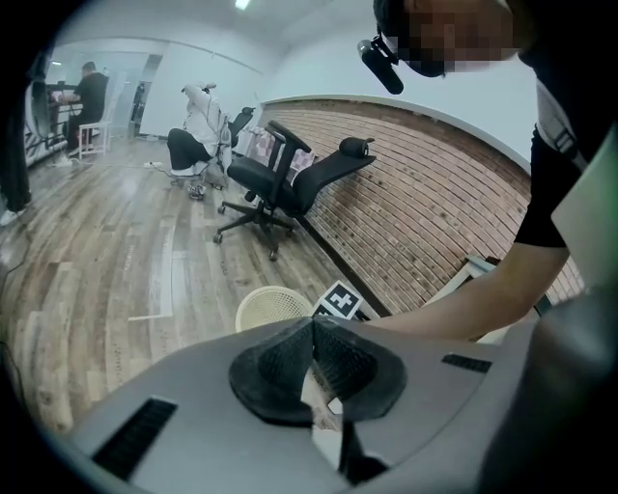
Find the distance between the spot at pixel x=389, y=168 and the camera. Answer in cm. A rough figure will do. approx. 96 cm
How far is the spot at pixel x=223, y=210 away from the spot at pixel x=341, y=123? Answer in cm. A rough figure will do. approx. 144 cm
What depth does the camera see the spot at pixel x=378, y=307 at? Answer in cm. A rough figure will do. approx. 104 cm
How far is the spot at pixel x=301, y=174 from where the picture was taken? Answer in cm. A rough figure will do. approx. 115 cm
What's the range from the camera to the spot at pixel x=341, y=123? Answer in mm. approx. 1237 mm
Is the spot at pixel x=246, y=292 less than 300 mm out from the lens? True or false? false
